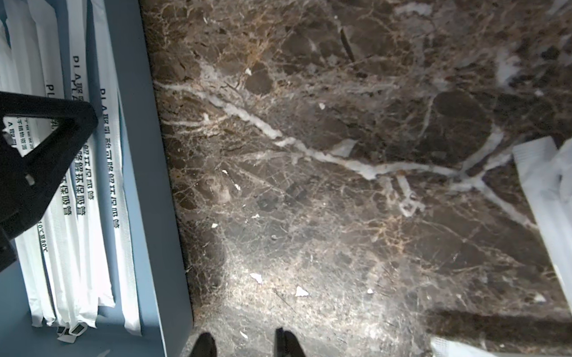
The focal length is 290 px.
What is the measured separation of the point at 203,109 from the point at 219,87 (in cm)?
1.7

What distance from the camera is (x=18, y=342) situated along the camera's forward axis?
21.5 centimetres

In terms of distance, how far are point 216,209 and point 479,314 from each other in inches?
5.90

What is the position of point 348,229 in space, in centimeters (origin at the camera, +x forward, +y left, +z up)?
(17.2, -3.3, -2.7)

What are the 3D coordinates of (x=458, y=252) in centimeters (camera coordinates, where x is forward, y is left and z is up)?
(16.3, -8.4, -3.5)

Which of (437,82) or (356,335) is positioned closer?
(437,82)

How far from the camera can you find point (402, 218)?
165mm

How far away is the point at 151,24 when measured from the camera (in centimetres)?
17.8

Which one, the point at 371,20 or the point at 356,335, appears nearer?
the point at 371,20

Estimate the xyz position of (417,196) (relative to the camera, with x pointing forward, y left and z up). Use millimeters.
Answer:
(162, -65, -8)

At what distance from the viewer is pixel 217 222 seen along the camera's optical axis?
0.188 meters

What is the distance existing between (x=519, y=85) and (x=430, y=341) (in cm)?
12.6

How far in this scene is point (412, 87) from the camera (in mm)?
156

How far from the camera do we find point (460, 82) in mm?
152

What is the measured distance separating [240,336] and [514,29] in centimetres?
21.2

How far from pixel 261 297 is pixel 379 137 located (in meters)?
0.114

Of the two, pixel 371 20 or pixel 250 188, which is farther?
pixel 250 188

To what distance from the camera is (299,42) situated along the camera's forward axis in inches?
6.41

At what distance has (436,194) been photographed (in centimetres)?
16.1

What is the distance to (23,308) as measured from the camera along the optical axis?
8.96 inches

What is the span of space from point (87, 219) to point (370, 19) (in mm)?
220
